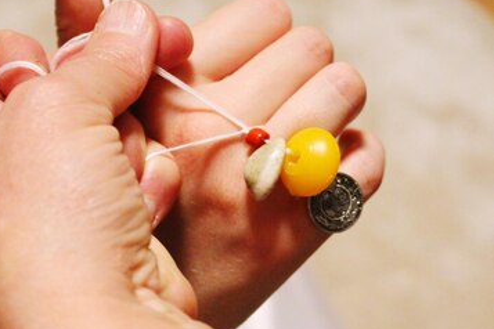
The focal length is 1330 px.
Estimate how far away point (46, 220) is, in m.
0.333
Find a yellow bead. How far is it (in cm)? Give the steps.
Pixel: (310, 162)
Opposite edges: (298, 195), (321, 130)
Apparent size = √((321 − 298)² + (195 − 130)²) = 69 px
Physical size ≈ 2.1 cm
Depth = focal length × physical size / apparent size = 1330 × 2.1 / 69 = 40.5 cm
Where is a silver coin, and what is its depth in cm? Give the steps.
Pixel: (336, 205)
Opposite edges: (317, 227), (356, 181)
Apparent size = √((356 − 317)² + (227 − 181)²) = 60 px
Physical size ≈ 1.9 cm
Depth = focal length × physical size / apparent size = 1330 × 1.9 / 60 = 42.1 cm
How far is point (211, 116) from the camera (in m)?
0.437
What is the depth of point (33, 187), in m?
0.337
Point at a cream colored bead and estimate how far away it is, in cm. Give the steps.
Pixel: (264, 167)
Opposite edges: (253, 196), (277, 138)
Apparent size = √((277 − 253)² + (196 − 138)²) = 63 px
Physical size ≈ 1.9 cm
Depth = focal length × physical size / apparent size = 1330 × 1.9 / 63 = 40.1 cm
